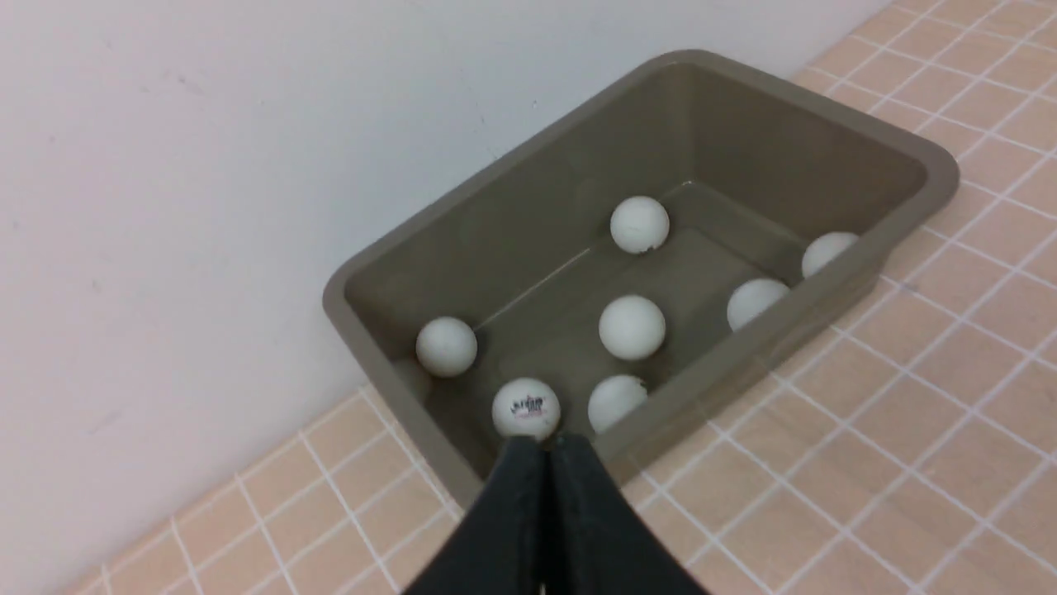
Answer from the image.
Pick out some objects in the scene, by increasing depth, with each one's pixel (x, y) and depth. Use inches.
1. white ball: [616, 396], 15.8 in
2. white ball: [526, 406], 16.3 in
3. white ball: [753, 297], 16.6 in
4. white ball: [825, 248], 16.9 in
5. white ball: [632, 327], 17.0 in
6. white ball: [419, 383], 18.1 in
7. white ball: [446, 347], 18.4 in
8. gray plastic bin: [787, 203], 19.0 in
9. white ball: [640, 224], 19.5 in

